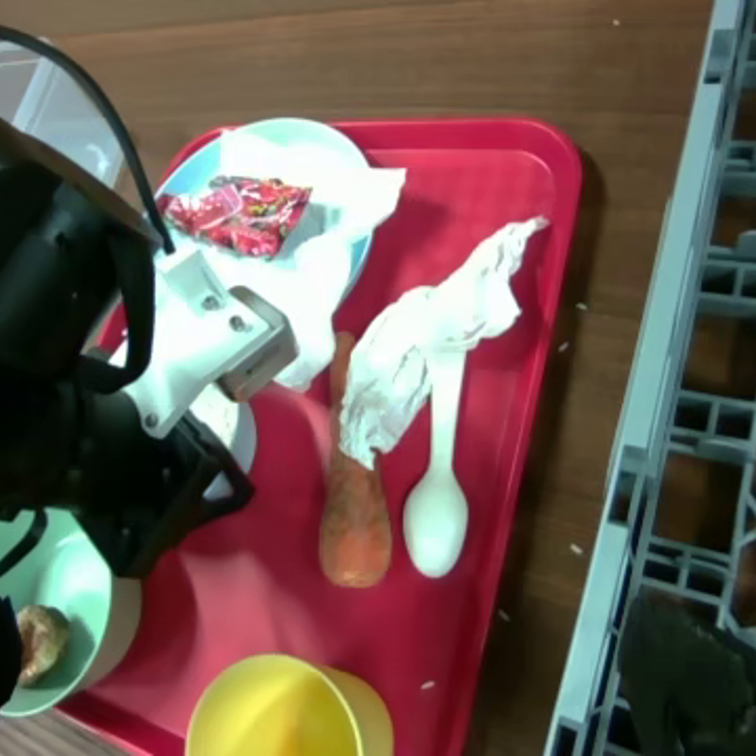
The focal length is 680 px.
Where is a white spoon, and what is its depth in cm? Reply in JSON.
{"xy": [435, 505], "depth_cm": 35.3}
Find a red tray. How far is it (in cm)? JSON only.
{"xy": [240, 595], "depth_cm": 38.5}
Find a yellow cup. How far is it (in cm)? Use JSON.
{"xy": [282, 706], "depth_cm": 30.9}
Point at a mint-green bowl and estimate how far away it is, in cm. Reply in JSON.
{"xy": [61, 580], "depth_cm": 43.0}
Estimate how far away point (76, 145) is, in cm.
52.5
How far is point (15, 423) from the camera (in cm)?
23.5
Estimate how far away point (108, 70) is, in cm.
62.4
